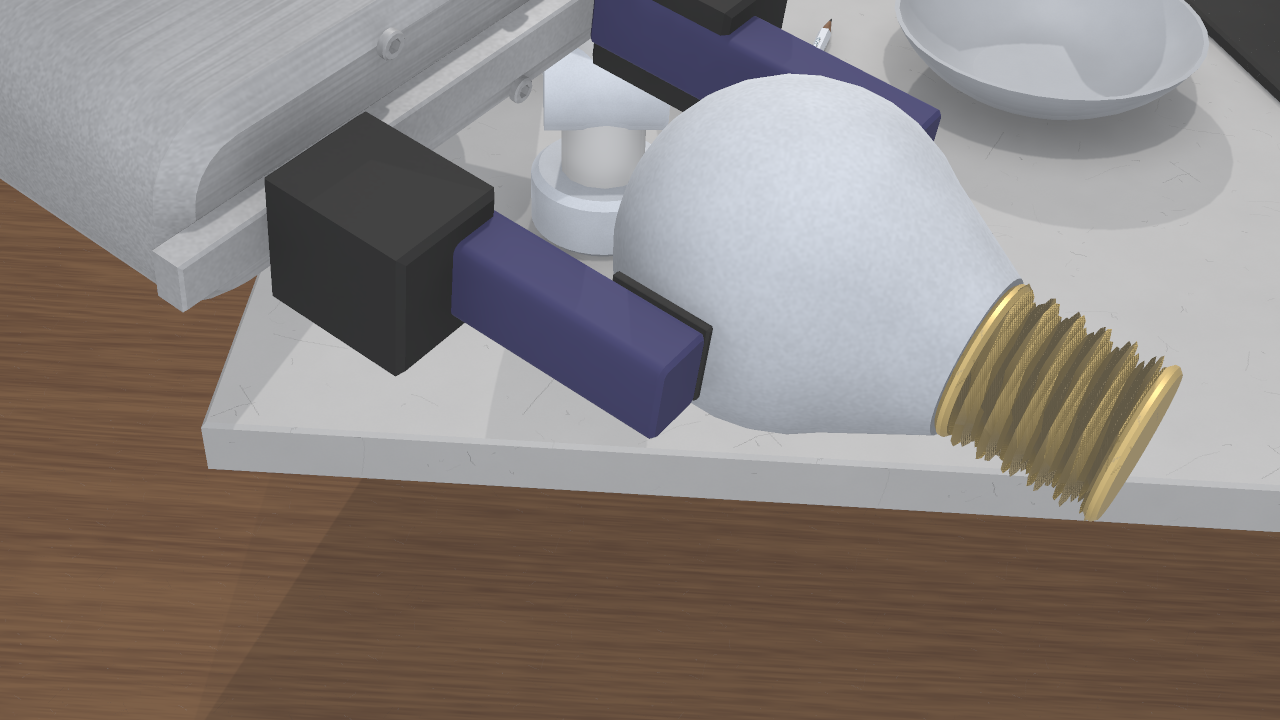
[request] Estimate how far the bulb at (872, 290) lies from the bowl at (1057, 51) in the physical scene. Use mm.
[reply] Approximately 887 mm
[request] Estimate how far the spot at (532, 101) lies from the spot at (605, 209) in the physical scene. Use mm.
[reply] Approximately 165 mm
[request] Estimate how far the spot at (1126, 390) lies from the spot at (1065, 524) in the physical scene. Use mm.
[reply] Approximately 1713 mm
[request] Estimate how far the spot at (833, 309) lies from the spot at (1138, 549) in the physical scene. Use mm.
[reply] Approximately 1726 mm
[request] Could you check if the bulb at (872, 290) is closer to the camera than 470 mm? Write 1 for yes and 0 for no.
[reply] 1
